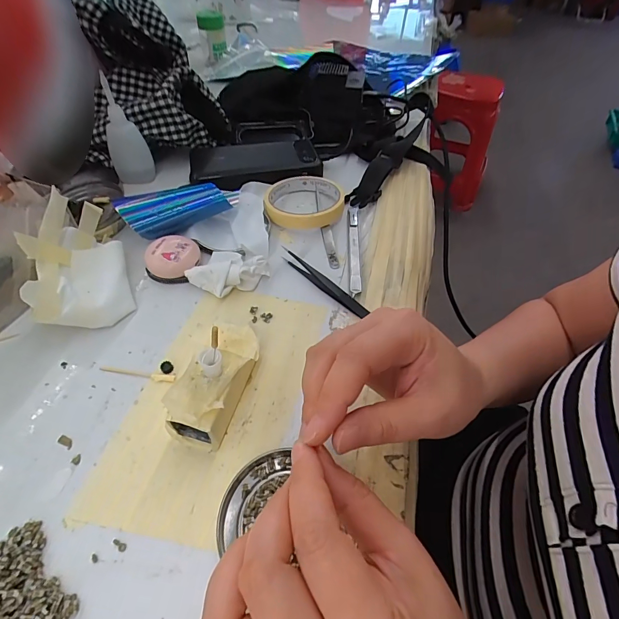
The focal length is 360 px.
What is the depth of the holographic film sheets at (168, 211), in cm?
35.8
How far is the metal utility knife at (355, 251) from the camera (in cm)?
37.0
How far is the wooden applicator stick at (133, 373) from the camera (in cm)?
27.2
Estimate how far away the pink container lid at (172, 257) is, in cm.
33.7
